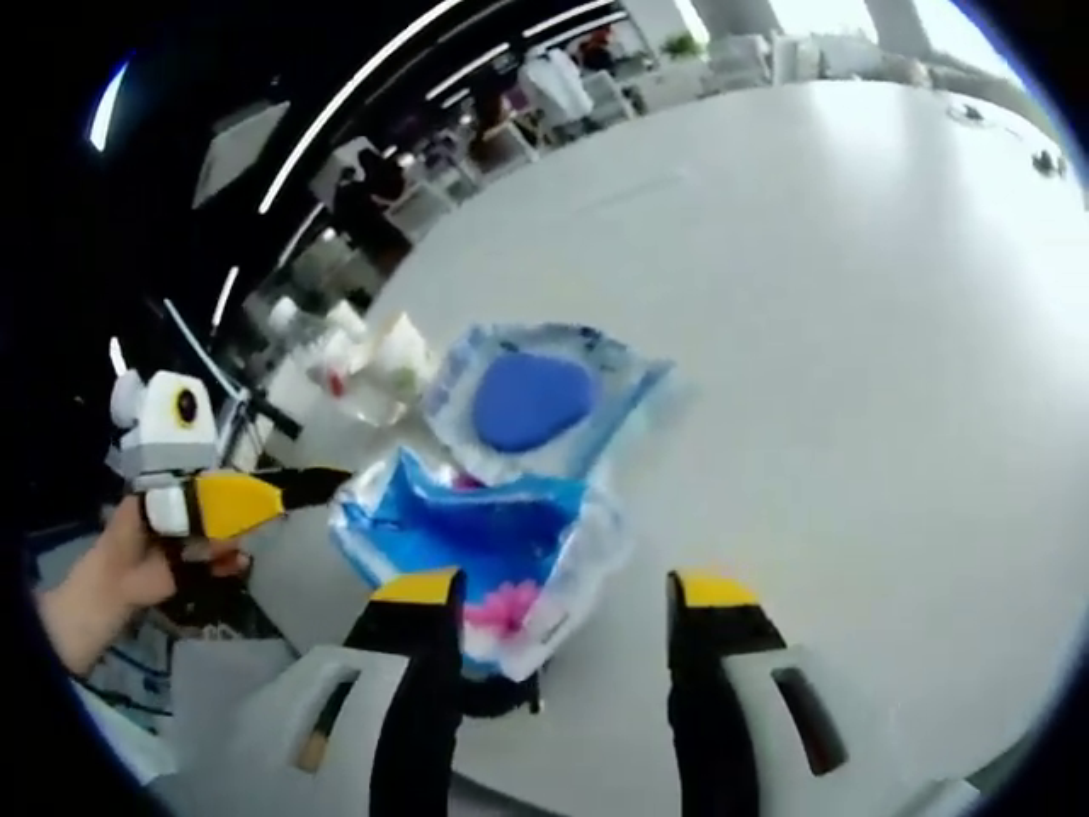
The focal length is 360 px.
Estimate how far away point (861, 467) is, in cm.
12.0
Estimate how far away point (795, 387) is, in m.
0.160
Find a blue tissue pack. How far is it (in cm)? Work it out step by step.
Location: (519, 400)
Opposite edges: (470, 474), (585, 326)
Span in pixels = √((585 - 470)² + (474 - 326)²) = 187 px
True span ≈ 13.3 cm
Distance from the camera = focal length · true span / span in pixels = 360 · 13.3 / 187 = 25.6 cm
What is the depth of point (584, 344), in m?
0.252
